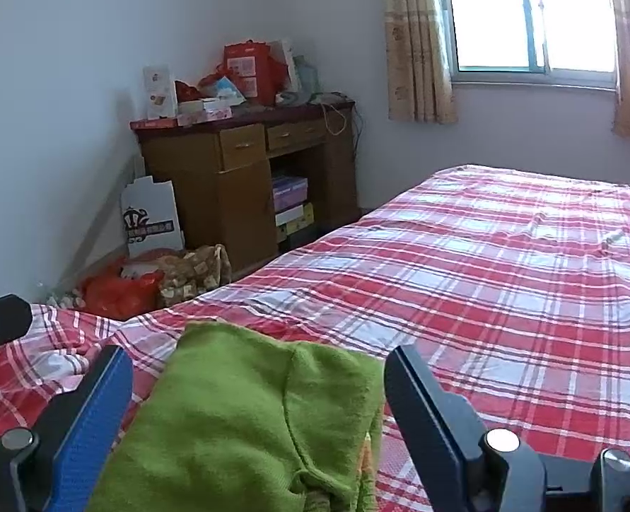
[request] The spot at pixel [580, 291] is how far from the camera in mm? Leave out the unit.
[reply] 565
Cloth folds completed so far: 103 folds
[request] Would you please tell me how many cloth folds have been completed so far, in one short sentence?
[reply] So far, 103 folds have been completed.
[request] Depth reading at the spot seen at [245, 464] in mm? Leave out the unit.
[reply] 282
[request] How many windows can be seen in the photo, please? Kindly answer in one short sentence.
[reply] There is one window in view.
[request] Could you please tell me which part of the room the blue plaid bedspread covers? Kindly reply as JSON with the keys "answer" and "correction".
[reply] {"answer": "the bed", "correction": "The plaid bedspread is red and white, not blue."}
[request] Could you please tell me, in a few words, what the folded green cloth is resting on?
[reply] On the bed.
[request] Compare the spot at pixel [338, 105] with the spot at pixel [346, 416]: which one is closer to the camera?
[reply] spot at pixel [346, 416]
